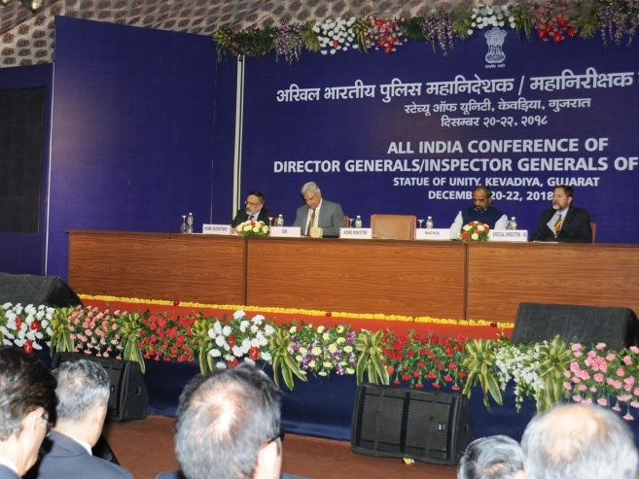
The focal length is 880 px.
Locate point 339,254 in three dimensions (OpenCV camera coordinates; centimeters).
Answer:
(17, 12, 756)

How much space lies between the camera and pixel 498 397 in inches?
174

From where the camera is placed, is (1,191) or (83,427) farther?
(1,191)

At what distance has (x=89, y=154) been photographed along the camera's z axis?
9933 millimetres

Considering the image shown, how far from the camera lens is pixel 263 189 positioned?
11.2 m

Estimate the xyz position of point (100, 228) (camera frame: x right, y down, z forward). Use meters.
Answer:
(-2.50, -0.12, 10.04)

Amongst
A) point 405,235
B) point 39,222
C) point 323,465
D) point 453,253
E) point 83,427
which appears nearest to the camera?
point 83,427

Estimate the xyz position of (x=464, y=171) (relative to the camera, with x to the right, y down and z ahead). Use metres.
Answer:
(1.63, -0.77, 10.02)

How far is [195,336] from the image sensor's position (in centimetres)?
512

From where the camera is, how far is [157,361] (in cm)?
529

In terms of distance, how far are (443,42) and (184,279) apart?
4.20 meters

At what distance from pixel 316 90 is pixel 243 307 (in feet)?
13.1

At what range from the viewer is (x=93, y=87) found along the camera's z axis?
990 cm

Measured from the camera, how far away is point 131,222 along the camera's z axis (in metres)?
10.3

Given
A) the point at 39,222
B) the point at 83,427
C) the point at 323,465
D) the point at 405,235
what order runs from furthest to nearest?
the point at 39,222
the point at 405,235
the point at 323,465
the point at 83,427

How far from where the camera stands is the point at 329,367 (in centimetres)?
479

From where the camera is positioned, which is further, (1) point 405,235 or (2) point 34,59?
(2) point 34,59

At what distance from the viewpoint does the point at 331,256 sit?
7591 millimetres

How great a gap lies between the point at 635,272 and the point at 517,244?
88 centimetres

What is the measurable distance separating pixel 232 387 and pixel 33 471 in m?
1.17

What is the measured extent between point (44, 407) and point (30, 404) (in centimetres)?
5

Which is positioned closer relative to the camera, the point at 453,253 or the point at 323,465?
the point at 323,465

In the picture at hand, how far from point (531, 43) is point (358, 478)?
21.9ft
